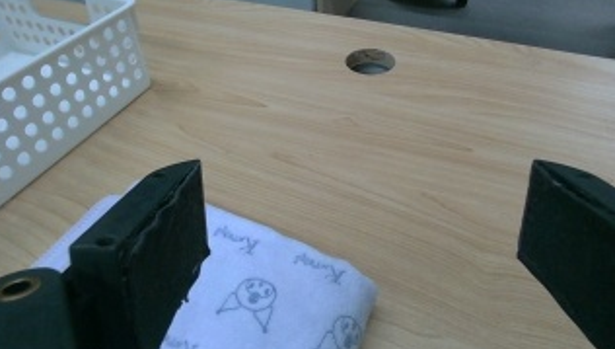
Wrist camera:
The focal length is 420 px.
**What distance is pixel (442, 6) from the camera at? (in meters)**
1.746 m

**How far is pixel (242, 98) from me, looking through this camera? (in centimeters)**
38.1 cm

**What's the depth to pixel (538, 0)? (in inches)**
68.2 in

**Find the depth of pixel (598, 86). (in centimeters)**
36.3 cm

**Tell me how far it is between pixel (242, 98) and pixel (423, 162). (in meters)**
0.171 m

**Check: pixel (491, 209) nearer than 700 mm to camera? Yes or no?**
yes

